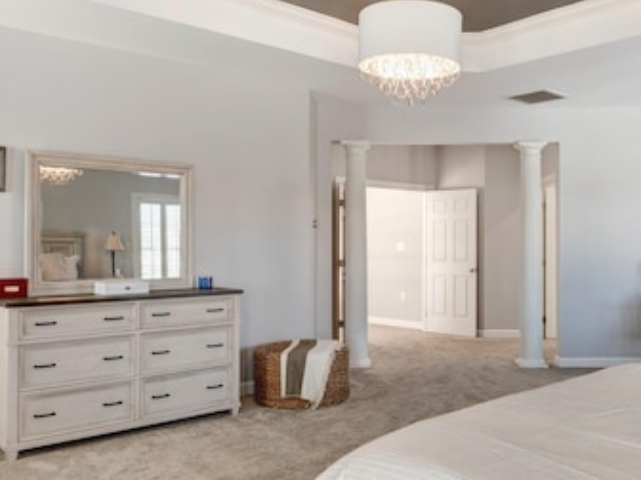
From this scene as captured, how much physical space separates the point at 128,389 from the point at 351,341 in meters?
2.42

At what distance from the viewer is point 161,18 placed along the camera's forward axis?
3.59 meters

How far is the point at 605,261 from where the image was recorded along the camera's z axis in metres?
5.56

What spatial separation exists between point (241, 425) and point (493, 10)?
3091mm

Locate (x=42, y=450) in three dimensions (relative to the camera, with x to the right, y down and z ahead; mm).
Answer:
(-1491, 1147, 3625)

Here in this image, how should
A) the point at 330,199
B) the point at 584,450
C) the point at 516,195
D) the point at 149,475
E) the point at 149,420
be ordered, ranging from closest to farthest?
1. the point at 584,450
2. the point at 149,475
3. the point at 149,420
4. the point at 330,199
5. the point at 516,195

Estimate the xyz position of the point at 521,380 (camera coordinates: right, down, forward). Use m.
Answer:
(1.71, 1.18, 5.10)

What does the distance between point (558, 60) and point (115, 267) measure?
326 centimetres

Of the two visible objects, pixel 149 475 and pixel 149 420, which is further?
pixel 149 420

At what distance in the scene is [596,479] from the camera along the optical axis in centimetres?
135

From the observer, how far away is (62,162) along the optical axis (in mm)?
4031

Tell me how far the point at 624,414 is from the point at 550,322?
572 centimetres

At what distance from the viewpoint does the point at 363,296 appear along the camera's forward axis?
580cm

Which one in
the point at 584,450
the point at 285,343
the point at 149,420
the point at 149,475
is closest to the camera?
the point at 584,450

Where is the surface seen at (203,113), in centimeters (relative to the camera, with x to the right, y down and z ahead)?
(-82, -91, 459)

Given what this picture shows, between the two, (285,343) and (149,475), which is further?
(285,343)

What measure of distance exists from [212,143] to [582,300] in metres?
3.61

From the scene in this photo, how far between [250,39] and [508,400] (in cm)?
281

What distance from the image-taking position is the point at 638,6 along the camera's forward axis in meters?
3.49

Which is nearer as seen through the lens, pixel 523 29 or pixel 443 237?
pixel 523 29

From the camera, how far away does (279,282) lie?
504 cm

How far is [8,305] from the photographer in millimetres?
3470

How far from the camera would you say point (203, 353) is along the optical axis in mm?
4102
